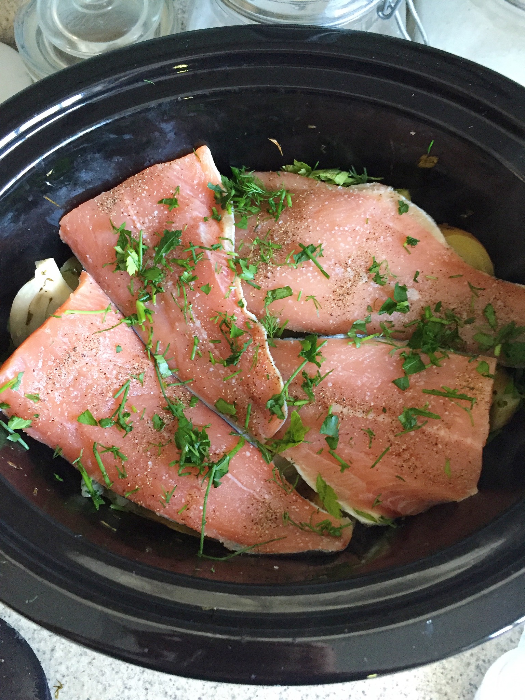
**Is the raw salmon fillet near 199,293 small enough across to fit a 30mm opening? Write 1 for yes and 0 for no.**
0

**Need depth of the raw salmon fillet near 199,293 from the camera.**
37.3cm.

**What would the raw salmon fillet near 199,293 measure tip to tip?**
16.0cm.

